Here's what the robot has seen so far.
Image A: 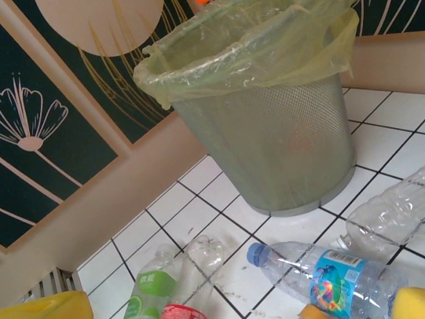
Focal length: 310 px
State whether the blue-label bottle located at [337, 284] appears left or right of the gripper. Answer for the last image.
right
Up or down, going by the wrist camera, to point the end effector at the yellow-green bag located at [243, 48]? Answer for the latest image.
up
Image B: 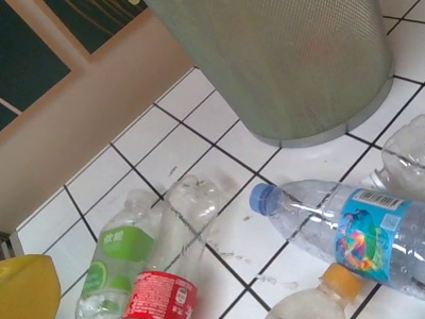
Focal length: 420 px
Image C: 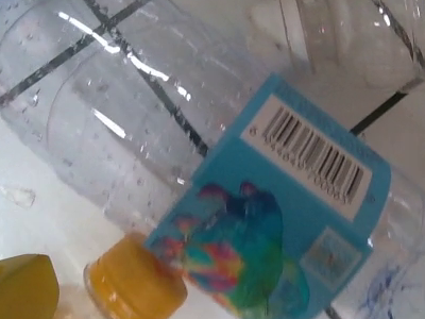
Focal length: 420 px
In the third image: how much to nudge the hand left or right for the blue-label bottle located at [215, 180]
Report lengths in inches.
left: 0.4
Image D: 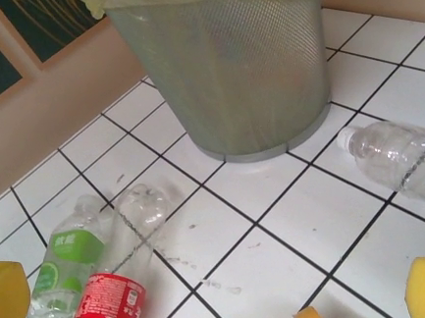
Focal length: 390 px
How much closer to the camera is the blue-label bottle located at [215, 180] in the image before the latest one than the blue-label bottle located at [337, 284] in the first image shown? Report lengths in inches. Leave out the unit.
8.3
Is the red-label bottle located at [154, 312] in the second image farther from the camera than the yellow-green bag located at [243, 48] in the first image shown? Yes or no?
yes
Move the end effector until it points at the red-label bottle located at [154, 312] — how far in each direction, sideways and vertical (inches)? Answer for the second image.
left: 3.5, down: 9.7
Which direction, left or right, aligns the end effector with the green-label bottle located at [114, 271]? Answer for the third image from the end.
left
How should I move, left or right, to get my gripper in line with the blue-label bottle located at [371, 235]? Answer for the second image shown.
right
